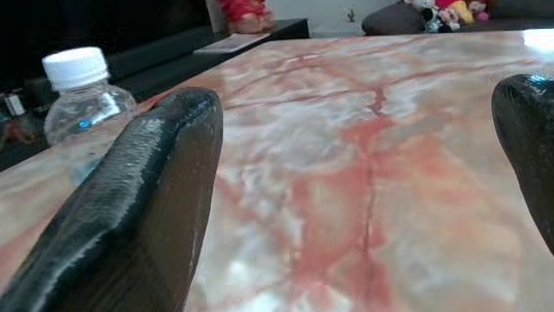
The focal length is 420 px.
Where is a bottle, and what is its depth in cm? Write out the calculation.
Pixel: (91, 111)
Opposite edges: (44, 131), (115, 86)
Size in the image = √((115 − 44)² + (131 − 86)²) = 84 px
True size ≈ 4.6 cm
Distance from the camera = focal length × true size / size in the image = 420 × 4.6 / 84 = 23.0 cm
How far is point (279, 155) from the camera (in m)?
0.390
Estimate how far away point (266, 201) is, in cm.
32.1
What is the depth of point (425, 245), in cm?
25.2
